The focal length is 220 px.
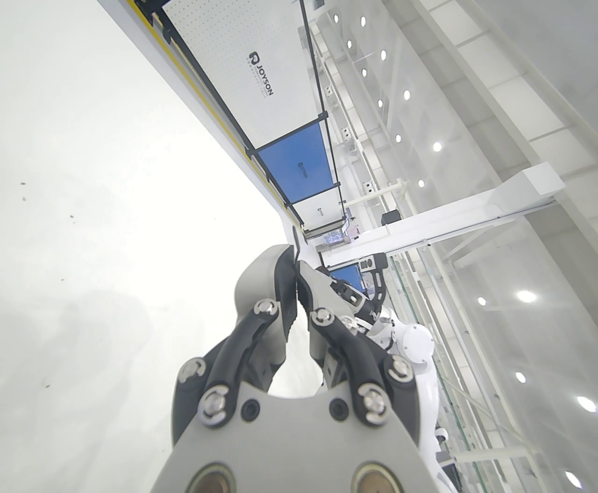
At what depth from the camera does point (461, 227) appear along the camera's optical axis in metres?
2.786

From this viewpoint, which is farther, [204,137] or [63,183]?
[204,137]

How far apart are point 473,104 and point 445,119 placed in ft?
1.522

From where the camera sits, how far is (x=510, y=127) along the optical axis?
238.5 centimetres

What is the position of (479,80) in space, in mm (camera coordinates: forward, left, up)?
(2563, -2349, 2278)

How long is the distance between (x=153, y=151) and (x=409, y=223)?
3438 mm

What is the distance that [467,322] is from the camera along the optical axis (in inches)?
164.35

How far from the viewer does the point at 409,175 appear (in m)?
4.566

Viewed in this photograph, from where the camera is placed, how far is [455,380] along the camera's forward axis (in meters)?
4.478

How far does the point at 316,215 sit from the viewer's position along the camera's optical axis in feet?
11.736

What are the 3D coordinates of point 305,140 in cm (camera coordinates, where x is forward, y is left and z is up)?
(225.0, -12.8, 125.7)

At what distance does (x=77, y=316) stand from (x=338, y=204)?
3452 mm

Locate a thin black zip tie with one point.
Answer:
[296, 241]

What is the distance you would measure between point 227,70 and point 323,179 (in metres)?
1.570

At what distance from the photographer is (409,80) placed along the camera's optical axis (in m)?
3.743

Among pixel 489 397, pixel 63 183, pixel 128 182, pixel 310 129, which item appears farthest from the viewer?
pixel 489 397

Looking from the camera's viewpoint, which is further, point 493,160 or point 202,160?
point 493,160

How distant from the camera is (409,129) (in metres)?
4.122
